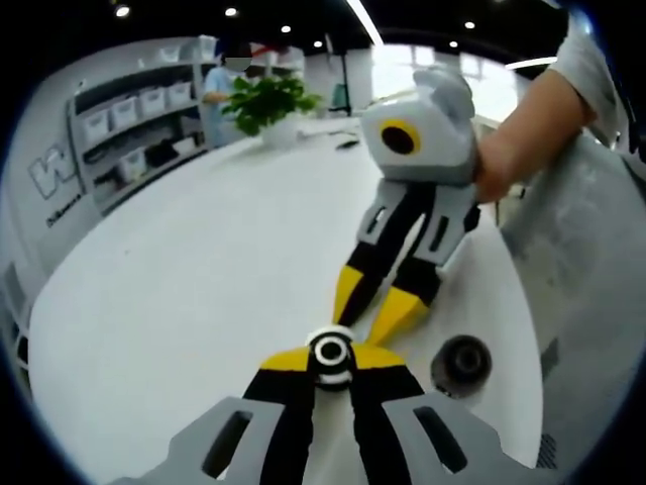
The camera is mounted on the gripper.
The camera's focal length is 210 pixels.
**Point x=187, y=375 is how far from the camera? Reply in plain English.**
Roughly 12.1cm from the viewpoint.

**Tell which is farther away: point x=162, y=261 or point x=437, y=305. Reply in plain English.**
My answer is point x=162, y=261.

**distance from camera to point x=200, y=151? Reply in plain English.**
About 199.5cm.

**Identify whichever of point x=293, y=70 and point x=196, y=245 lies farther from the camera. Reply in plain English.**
Point x=293, y=70, by depth.

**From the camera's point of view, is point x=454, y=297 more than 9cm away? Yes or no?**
Yes

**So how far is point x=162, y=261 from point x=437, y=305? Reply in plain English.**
They're about 34.3cm apart.

